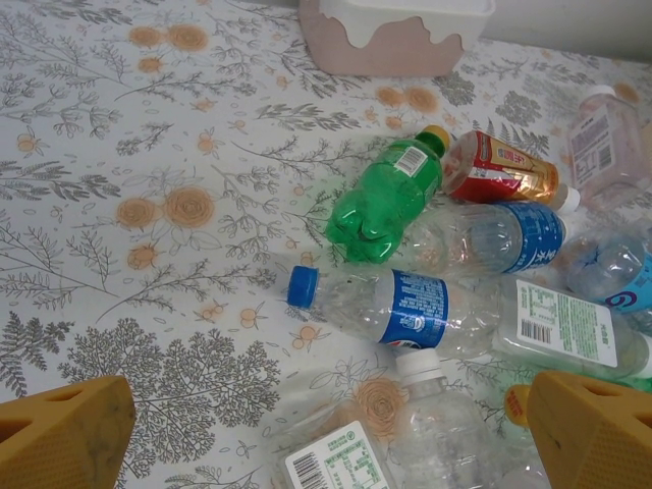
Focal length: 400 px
For the blue cap at pixel (304, 279) to get to the blue label at pixel (420, 308), it must be dragged across the image to the right.
The way the white barcode label at pixel (340, 460) must go, vertically in the frame, to land at the blue label at pixel (420, 308) is up.
To line up with the gripper, the white cap at pixel (418, 366) must be moved to the left in this image.
Along the image's vertical axis, the green bottle is displaced from the white cap at pixel (418, 366) in this direction: up.
Side of the gripper the green bottle is on (as seen in the image): right
The way the blue cap at pixel (304, 279) must go, vertically in the frame, to land at the white barcode label at pixel (340, 460) is down.
